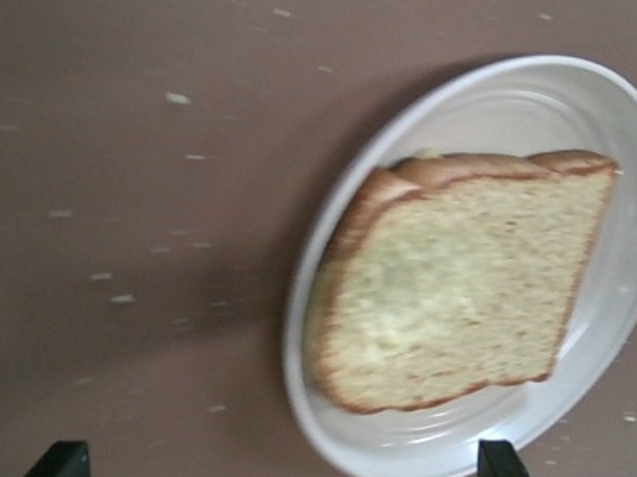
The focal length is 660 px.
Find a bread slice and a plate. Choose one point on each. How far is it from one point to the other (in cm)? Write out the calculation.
Bread slice: at (444, 291), depth ≈ 26.4 cm
Plate: at (527, 105), depth ≈ 26.7 cm
Offset in the image plane ≈ 8.3 cm
Depth offset = 26.7 - 26.4 = 0.3 cm
Distance = sqrt(offset in the image plane^2 + depth offset^2) = sqrt(8.3^2 + 0.3^2) = 8.3 cm
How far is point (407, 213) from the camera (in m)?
0.240
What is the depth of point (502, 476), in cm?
13.0
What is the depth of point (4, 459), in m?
0.228
